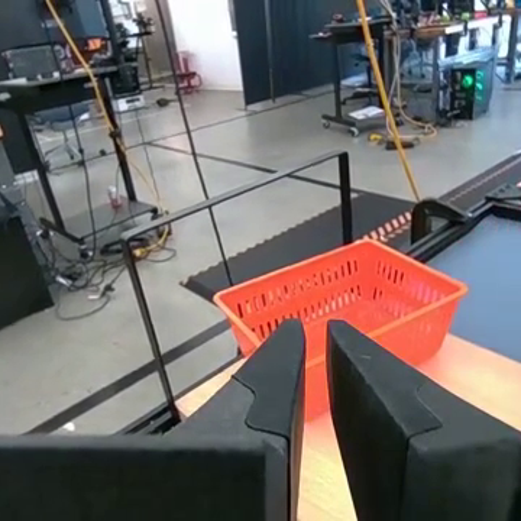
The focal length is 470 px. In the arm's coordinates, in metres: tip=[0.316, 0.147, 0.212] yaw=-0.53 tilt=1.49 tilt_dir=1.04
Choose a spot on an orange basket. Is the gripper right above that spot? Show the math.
Orange basket: at (342, 295)
Where the gripper would land: below the picture
Gap right in the picture ≈ 0.040 m
Gap up in the picture ≈ 0.268 m
Picture right, in the arm's axes = (cos(yaw), sin(yaw)) = (cos(-0.53), sin(-0.53)) = (0.863, -0.506)
Picture up, in the arm's axes = (-sin(yaw), cos(yaw)) = (0.506, 0.863)
Move = gap right × picture right + gap up × picture up = 0.040 × (0.863, -0.506) + 0.268 × (0.506, 0.863) = (0.170, 0.211) m
Goal = tip + move = (0.316, 0.147) + (0.170, 0.211) = (0.486, 0.358) m
Distance to move = √(0.170² + 0.211²) = 0.271 m
Lined up (within 0.02 m)? 0.271 ≥ 0.02, so no
